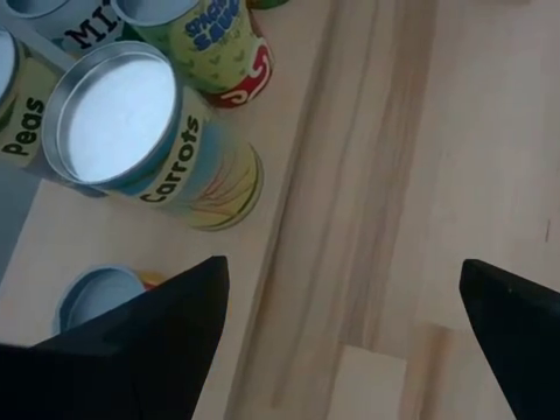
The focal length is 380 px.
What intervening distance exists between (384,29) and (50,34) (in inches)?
9.06

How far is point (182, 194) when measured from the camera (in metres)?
0.189

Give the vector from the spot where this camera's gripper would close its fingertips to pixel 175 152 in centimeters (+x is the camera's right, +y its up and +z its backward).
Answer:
(-6.6, 4.5, -5.9)

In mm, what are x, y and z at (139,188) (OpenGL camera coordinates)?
(-60, 9, -171)

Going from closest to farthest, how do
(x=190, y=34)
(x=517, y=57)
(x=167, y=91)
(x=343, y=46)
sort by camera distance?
(x=167, y=91) → (x=190, y=34) → (x=517, y=57) → (x=343, y=46)

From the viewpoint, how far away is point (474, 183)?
24.5cm

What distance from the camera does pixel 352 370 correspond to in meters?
0.241

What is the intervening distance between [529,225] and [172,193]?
0.216m

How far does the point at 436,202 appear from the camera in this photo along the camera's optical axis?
0.250 m

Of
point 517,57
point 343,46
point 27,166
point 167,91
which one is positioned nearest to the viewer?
point 167,91

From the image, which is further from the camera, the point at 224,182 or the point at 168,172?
the point at 224,182

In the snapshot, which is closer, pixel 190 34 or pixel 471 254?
pixel 190 34

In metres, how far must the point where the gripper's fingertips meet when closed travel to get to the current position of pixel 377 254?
0.154

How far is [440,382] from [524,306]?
0.580ft

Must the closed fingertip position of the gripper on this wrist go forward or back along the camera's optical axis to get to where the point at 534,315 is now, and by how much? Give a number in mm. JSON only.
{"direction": "back", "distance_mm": 36}

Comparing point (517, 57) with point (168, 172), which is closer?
point (168, 172)

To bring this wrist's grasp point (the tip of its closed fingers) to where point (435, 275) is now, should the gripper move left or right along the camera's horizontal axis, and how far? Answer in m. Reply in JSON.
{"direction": "right", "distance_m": 0.081}

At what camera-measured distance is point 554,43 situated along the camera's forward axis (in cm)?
25.0

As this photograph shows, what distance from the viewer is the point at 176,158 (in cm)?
16.9

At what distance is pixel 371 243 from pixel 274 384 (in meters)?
0.116

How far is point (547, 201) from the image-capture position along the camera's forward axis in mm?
226

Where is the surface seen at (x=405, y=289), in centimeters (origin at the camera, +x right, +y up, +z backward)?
(8.3, -5.3, -24.3)

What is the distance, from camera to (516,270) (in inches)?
8.78

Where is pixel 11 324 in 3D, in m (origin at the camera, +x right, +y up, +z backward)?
(-0.188, -0.081, -0.283)

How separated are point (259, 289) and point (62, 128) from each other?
0.132m

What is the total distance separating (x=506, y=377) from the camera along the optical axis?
0.268ft

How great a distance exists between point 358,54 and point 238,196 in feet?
0.539
